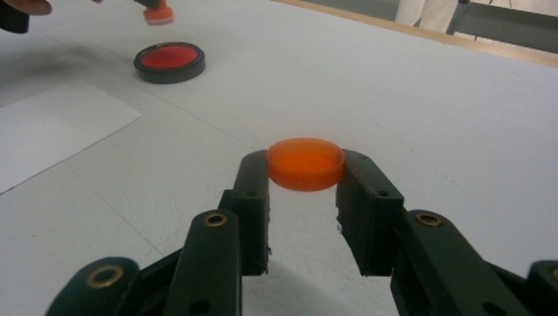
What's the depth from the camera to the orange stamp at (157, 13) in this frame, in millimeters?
254 millimeters
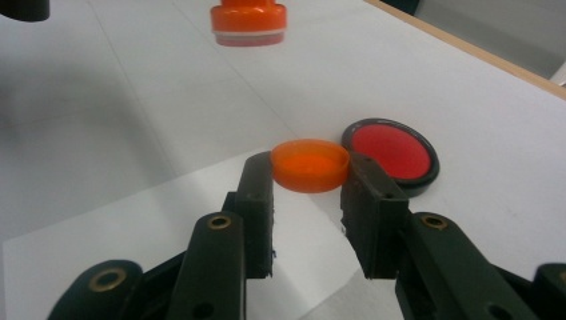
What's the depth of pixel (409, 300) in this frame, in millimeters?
65 millimeters
